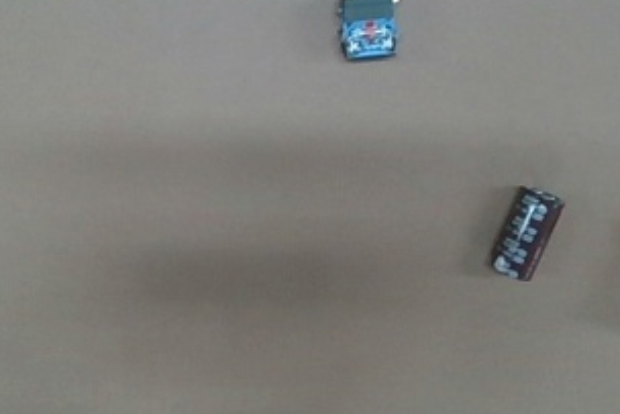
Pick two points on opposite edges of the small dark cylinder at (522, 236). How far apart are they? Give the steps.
Real size ≈ 6.2 cm
Edges: (506, 275), (542, 193)
Size in the image = sqrt((542 - 506)^2 + (275 - 193)^2) = 90 px
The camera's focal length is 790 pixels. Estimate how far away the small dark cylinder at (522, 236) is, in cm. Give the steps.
Distance from the camera = focal length * real size / size in the image = 790 * 6.2 / 90 = 54.4 cm
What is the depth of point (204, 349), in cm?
58.8
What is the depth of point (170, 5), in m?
0.532
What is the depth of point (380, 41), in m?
0.510
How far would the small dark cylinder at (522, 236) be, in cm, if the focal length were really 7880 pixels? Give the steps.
Distance from the camera = focal length * real size / size in the image = 7880 * 6.2 / 90 = 542.8 cm
